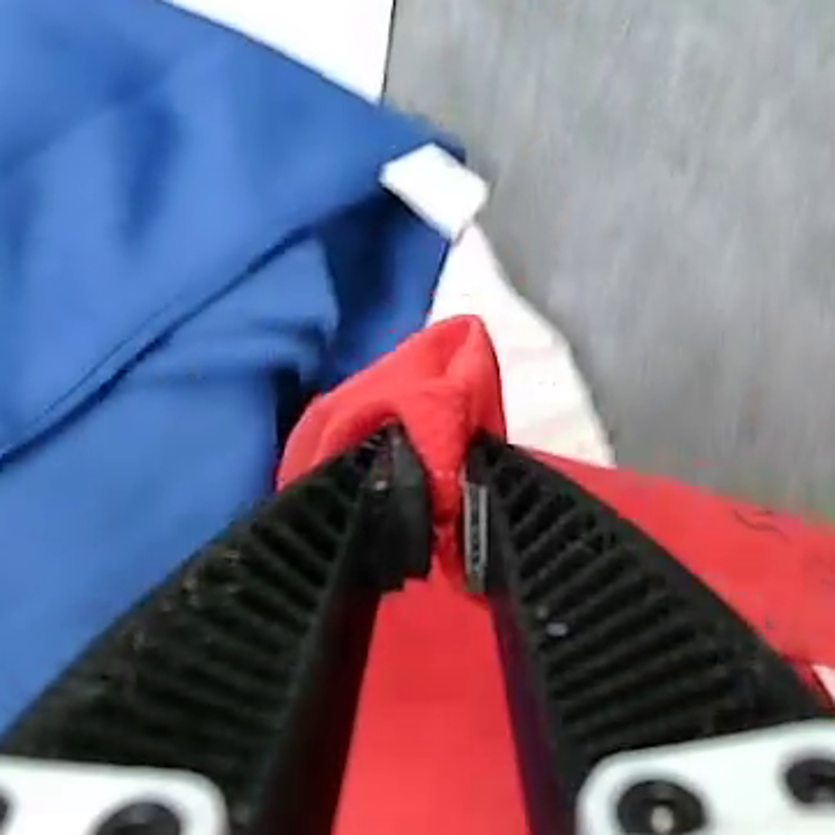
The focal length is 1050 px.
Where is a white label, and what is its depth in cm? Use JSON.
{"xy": [426, 179], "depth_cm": 22.1}
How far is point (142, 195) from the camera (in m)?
0.199
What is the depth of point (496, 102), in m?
0.269
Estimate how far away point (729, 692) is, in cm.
8.6
